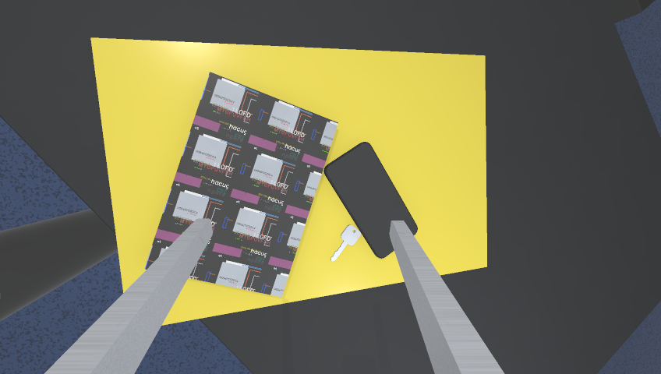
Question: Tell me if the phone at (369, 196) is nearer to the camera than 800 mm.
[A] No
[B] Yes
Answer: B

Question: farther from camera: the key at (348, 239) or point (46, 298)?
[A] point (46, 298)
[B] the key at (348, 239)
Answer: A

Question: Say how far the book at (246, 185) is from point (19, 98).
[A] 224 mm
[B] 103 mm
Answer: A

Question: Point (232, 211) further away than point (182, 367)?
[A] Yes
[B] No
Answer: B

